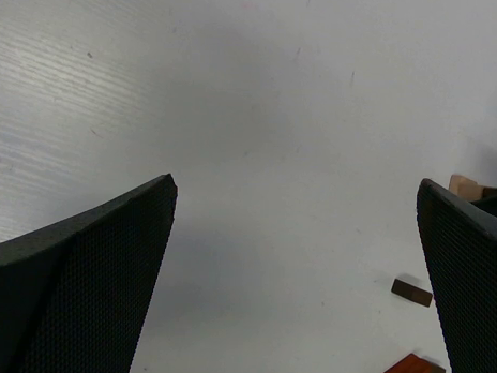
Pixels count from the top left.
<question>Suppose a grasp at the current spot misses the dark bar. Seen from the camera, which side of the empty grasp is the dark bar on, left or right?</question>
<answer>right</answer>
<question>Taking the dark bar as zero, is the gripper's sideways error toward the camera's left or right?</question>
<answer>left</answer>
